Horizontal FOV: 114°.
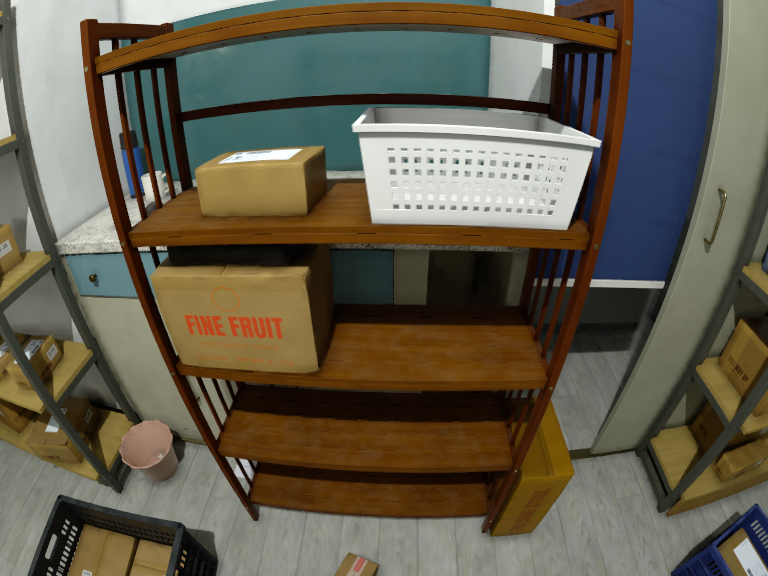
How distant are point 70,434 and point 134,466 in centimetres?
27.3

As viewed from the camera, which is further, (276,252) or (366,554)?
(366,554)

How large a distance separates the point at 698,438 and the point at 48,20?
9.316 feet

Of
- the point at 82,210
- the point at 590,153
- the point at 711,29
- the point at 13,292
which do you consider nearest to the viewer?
the point at 590,153

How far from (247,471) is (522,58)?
5.386ft

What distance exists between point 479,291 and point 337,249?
0.71 metres

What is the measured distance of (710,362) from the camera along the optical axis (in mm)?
998

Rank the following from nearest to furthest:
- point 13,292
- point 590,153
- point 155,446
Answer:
point 590,153
point 13,292
point 155,446

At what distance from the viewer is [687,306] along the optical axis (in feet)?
3.05

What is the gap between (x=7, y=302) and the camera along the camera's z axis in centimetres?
72.1

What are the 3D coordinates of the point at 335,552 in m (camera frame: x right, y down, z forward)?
(-0.161, 0.876, 1.061)

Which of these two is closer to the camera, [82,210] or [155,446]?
[82,210]

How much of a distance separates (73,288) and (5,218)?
0.43 meters

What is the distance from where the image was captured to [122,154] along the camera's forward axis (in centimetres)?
115.0

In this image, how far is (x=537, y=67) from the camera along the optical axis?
705 millimetres

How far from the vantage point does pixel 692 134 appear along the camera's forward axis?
0.76 meters

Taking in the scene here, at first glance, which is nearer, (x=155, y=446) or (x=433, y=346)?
(x=433, y=346)

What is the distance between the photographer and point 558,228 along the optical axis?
21.65 inches

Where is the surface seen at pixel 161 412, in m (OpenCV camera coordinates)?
(-0.907, 0.508, 1.334)

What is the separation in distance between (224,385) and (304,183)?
90.8 cm

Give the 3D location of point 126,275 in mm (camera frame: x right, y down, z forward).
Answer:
(-779, -38, 986)

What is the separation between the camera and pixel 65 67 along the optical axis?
829 mm

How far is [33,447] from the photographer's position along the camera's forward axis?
1003 mm
